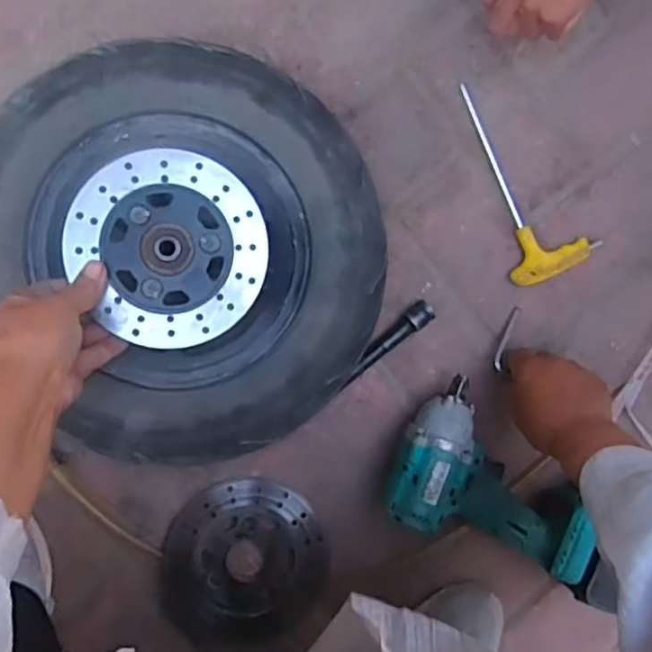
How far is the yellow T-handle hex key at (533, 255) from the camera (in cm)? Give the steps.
Opposite edges: (459, 84), (599, 246)
Real size across the view: about 21.3 cm
Size in the image = sqrt((599 - 459)^2 + (246 - 84)^2) = 214 px
Focal length: about 600 px
Depth = focal length * real size / size in the image = 600 * 21.3 / 214 = 59.7 cm
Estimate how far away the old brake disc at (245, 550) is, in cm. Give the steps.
Opposite edges: (161, 560), (329, 560)
Real size across the view: about 16.0 cm
Size in the image = 329 - 161 = 168 px
Depth = focal length * real size / size in the image = 600 * 16.0 / 168 = 57.1 cm
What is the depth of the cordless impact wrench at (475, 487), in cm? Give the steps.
Opposite edges: (418, 410), (614, 612)
Real size across the view: about 26.9 cm
Size in the image = sqrt((614 - 418)^2 + (612 - 410)^2) = 281 px
Depth = focal length * real size / size in the image = 600 * 26.9 / 281 = 57.4 cm
